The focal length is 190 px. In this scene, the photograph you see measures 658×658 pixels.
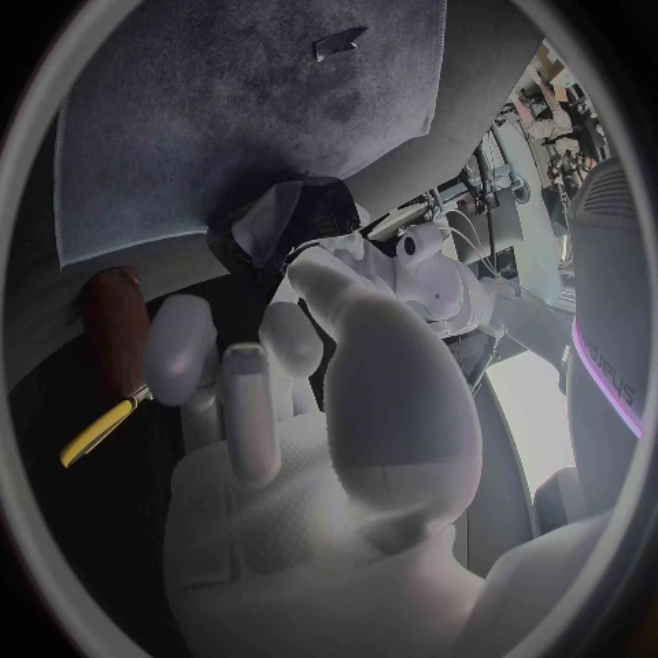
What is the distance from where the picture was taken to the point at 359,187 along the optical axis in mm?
309

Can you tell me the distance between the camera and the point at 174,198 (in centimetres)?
11.6

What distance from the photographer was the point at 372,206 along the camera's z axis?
44.9cm

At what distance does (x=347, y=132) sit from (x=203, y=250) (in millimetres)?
230

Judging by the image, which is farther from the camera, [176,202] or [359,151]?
[359,151]

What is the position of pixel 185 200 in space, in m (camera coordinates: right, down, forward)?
(-0.131, -0.096, 0.129)

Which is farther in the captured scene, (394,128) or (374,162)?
(374,162)

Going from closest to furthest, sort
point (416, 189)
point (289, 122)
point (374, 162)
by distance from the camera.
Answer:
point (289, 122) → point (374, 162) → point (416, 189)

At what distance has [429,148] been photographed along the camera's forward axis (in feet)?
0.81

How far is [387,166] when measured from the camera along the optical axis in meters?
0.27

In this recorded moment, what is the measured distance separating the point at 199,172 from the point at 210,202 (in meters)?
0.04

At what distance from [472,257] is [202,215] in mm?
1532

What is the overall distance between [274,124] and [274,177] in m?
0.07

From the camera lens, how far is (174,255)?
0.19m

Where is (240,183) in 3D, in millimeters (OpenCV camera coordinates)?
(-86, -119, 156)

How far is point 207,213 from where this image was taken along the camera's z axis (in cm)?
16.5

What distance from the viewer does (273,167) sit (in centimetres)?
16.2
